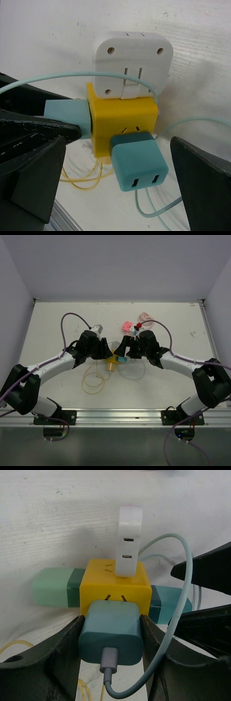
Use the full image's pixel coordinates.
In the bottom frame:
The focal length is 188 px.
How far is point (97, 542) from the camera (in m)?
0.230
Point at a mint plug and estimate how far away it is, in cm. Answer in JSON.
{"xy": [55, 594], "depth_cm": 16.7}
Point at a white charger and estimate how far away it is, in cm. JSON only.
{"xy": [129, 546], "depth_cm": 13.9}
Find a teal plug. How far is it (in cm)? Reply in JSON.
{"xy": [109, 631], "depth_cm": 11.8}
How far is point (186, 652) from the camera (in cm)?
7.7
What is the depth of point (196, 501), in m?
0.310
